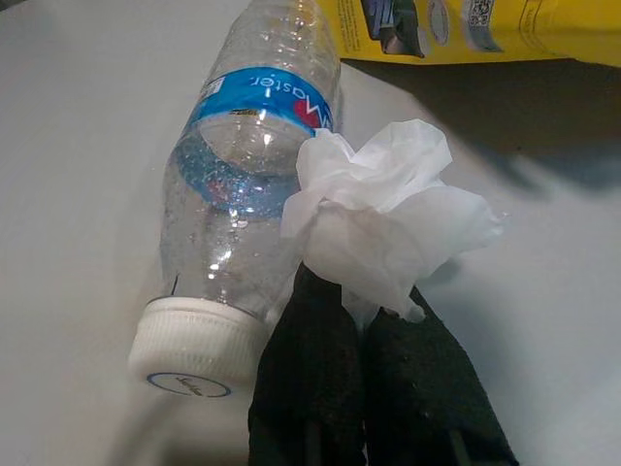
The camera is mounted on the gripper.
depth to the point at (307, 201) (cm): 8.5
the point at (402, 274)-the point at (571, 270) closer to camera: point at (402, 274)
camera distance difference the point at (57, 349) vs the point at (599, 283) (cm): 3.4
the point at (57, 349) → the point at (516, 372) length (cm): 15.3
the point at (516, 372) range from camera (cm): 10.3
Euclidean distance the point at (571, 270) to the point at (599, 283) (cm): 0.7
